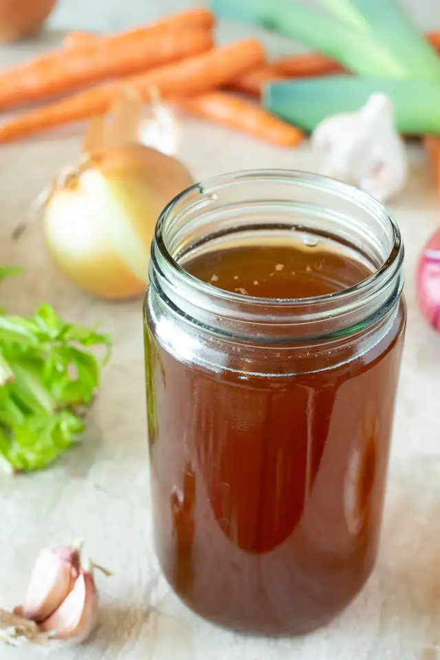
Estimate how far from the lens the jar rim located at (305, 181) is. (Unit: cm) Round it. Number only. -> 39
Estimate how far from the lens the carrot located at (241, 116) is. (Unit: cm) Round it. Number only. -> 66
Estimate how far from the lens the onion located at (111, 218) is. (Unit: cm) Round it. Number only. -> 50
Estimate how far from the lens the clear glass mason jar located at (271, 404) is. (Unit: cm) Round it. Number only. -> 35
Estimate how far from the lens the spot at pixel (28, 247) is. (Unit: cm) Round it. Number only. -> 57
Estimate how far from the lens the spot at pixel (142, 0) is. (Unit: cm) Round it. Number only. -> 84
